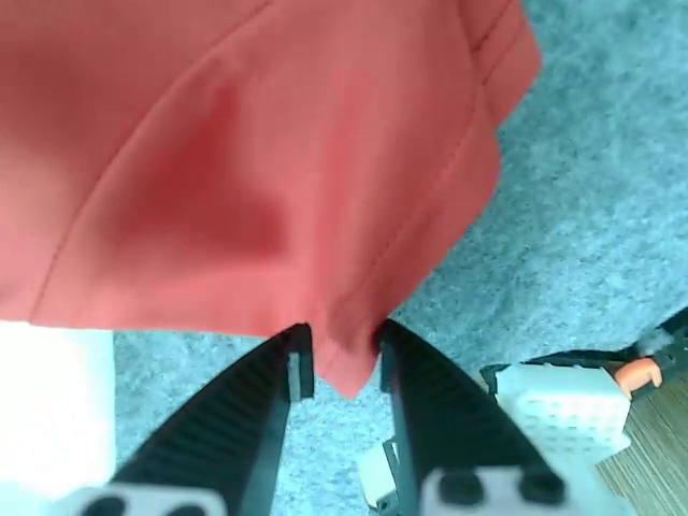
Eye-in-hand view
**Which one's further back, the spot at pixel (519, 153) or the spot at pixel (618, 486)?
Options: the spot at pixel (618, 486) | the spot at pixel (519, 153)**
the spot at pixel (618, 486)

